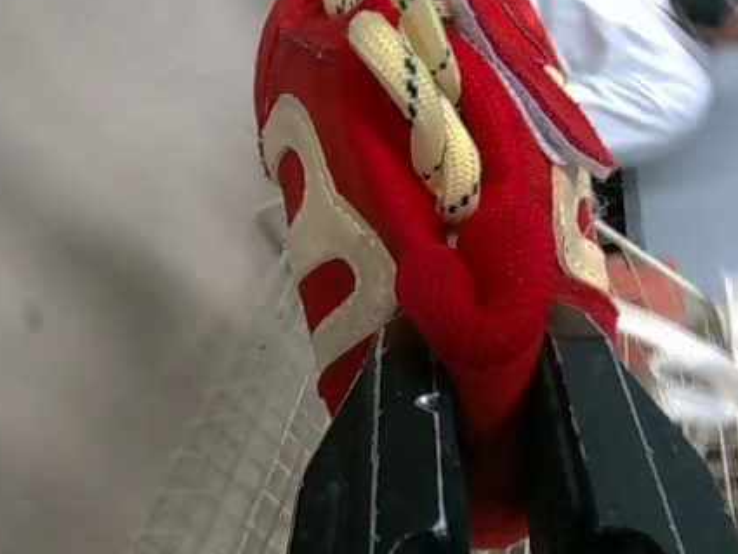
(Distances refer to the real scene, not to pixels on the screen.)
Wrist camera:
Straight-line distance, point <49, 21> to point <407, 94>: 8 inches.
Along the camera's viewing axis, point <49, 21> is 10 inches out.
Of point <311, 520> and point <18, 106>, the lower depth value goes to point <311, 520>.
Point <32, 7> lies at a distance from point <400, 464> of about 10 inches.
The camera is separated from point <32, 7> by 9 inches.
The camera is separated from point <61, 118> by 10 inches.
